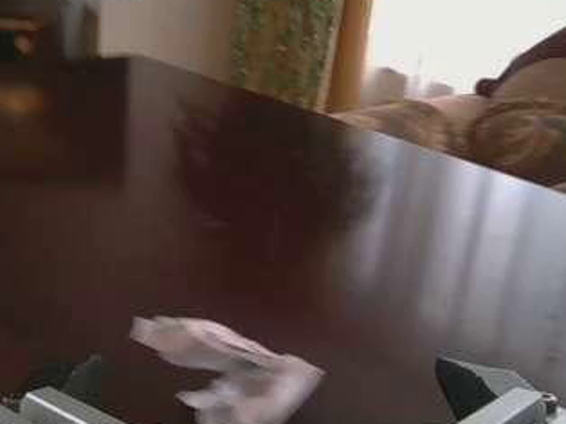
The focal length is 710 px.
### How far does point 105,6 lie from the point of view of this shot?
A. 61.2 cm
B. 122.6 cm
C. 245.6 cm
C

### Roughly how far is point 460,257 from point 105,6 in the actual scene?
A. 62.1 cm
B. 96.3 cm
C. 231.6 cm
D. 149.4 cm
C

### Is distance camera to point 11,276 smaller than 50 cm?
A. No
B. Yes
B

